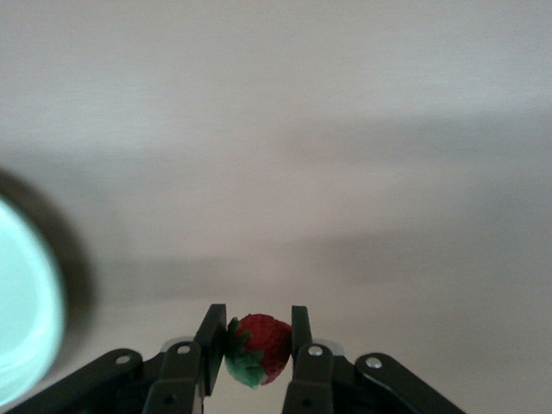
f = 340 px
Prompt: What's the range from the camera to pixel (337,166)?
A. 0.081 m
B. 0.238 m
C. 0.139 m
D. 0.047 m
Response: B

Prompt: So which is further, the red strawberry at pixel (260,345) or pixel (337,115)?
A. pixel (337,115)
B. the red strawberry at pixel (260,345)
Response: A

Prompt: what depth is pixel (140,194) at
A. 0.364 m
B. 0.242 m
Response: B

